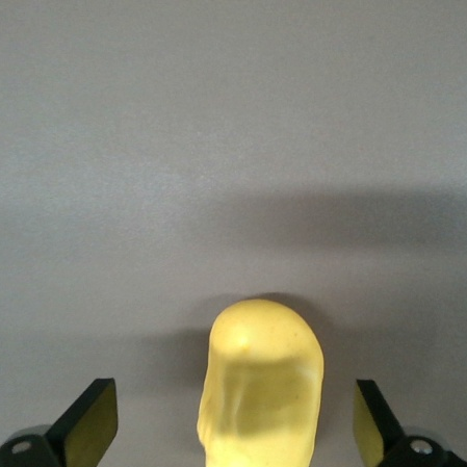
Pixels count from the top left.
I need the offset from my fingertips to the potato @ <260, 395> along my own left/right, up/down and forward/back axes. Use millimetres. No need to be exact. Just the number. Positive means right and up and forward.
[+10, +4, +2]
